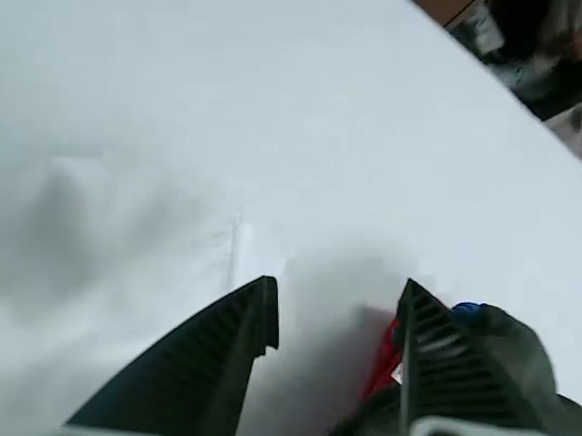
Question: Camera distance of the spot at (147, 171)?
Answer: Approximately 24.0 centimetres.

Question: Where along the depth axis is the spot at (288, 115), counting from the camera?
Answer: Looks like 28.8 centimetres.

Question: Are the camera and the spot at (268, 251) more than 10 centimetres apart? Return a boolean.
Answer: True

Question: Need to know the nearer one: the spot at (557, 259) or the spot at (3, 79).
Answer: the spot at (3, 79)

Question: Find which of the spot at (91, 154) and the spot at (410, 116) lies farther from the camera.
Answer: The spot at (410, 116) is farther.

